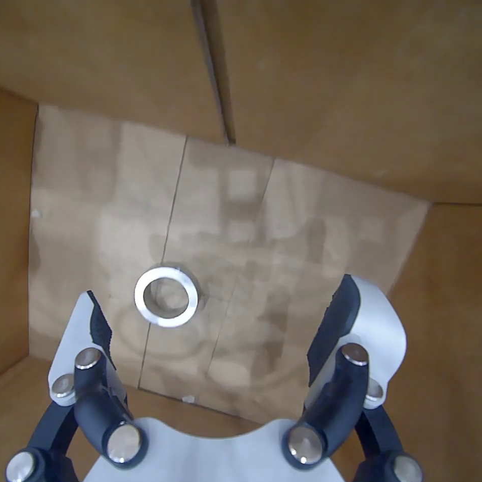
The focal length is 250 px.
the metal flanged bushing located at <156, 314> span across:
0.050 m.
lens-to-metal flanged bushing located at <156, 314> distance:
0.197 m.
